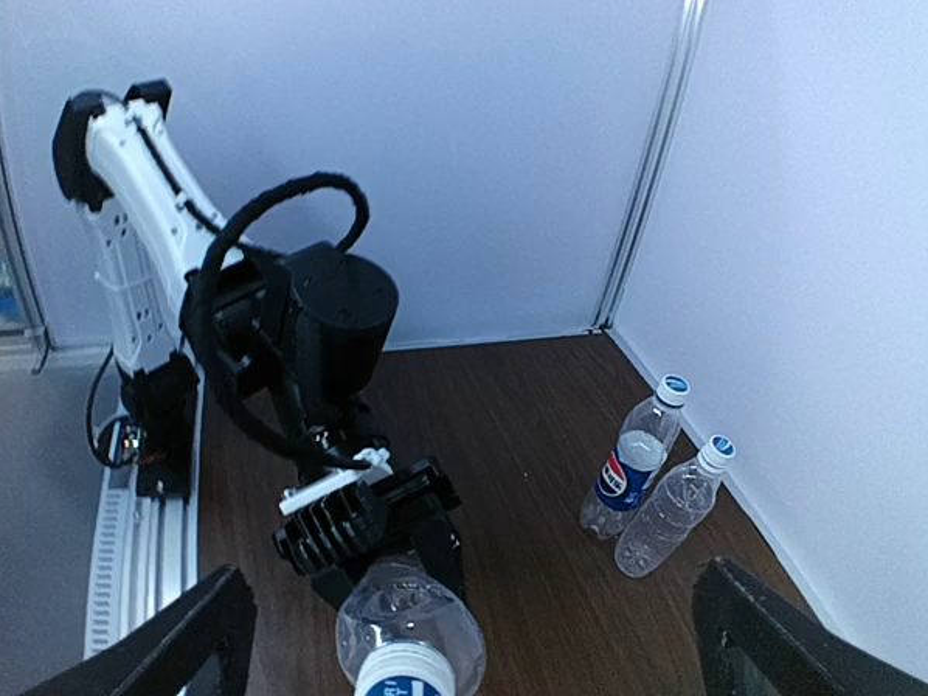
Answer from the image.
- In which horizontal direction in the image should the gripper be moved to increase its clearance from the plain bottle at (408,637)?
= right
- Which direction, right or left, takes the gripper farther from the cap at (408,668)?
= right
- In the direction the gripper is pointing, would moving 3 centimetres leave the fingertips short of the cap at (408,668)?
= nope
